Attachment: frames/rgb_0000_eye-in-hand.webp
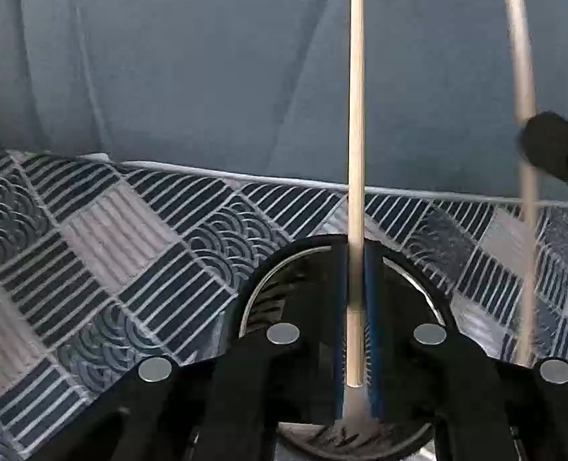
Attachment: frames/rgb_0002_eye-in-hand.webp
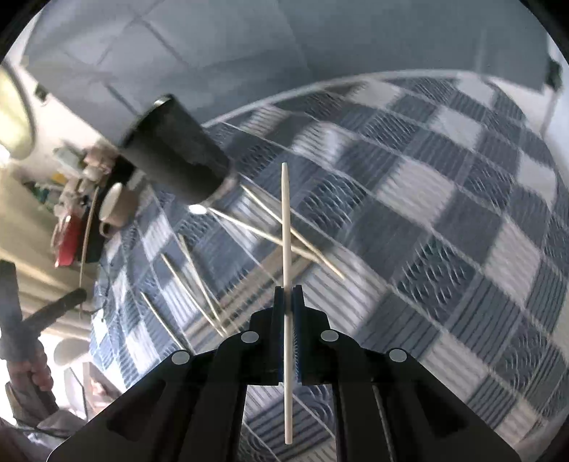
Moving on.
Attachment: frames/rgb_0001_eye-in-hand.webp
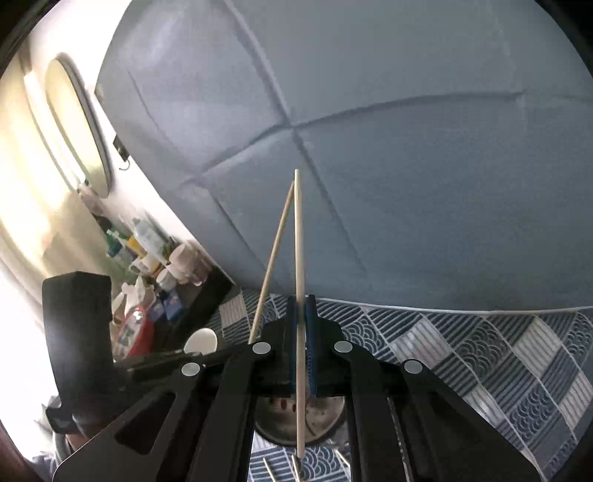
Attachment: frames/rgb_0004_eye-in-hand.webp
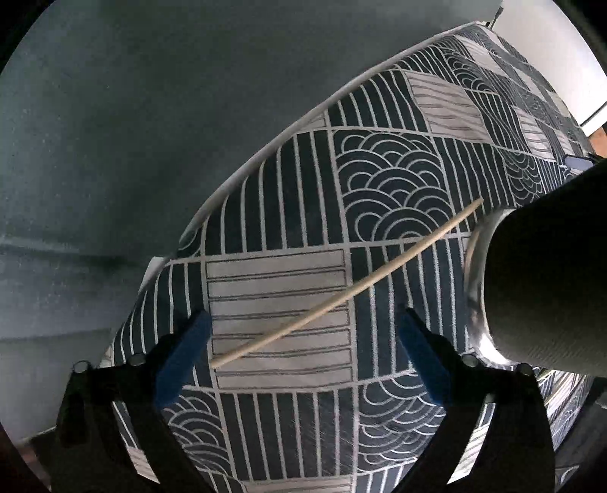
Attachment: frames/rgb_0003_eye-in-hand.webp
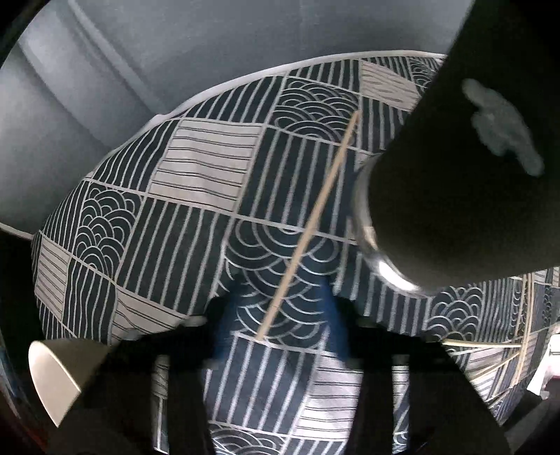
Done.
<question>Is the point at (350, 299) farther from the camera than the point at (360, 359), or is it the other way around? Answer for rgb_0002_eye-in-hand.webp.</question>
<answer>point at (350, 299)</answer>
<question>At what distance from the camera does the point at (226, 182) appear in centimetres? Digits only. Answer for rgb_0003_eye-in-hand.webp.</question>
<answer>14.4</answer>
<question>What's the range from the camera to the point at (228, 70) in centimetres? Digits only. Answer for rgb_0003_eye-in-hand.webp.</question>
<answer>15.2</answer>
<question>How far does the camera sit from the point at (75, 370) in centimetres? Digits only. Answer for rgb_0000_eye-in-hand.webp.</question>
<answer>26.4</answer>
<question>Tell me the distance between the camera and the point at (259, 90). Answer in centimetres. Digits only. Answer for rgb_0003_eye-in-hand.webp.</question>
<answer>16.8</answer>
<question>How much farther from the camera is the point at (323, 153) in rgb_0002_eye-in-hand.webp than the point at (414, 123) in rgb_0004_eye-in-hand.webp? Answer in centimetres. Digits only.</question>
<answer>16.3</answer>
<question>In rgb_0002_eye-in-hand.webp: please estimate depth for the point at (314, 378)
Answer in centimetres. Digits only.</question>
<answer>6.4</answer>
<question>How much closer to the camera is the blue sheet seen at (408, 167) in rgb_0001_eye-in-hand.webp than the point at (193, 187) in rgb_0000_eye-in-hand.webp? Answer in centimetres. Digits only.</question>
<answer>19.4</answer>
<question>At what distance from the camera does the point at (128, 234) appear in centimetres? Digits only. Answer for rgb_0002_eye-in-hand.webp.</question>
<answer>42.7</answer>
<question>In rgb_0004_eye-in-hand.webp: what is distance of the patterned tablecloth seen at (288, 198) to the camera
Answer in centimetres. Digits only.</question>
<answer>11.9</answer>
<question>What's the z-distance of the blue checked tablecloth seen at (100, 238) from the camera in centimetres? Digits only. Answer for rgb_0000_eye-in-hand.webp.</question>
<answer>31.7</answer>
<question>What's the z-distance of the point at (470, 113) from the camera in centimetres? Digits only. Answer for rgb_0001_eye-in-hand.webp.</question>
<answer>10.8</answer>
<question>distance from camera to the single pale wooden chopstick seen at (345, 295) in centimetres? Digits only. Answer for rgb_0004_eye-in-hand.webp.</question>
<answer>11.0</answer>
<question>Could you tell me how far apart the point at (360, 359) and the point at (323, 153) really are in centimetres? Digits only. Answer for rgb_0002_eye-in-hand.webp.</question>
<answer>27.8</answer>
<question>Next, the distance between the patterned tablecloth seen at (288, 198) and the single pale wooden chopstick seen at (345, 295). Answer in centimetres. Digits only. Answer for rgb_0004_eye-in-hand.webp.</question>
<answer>5.7</answer>
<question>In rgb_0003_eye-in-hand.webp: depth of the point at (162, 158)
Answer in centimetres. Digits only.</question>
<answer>14.9</answer>
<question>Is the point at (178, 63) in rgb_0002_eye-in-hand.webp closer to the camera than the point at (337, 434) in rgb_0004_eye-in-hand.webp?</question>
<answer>Nope.</answer>
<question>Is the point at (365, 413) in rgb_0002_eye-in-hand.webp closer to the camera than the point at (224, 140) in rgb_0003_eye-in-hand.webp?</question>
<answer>Yep.</answer>
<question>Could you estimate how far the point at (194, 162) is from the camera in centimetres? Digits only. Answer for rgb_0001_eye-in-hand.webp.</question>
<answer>29.5</answer>
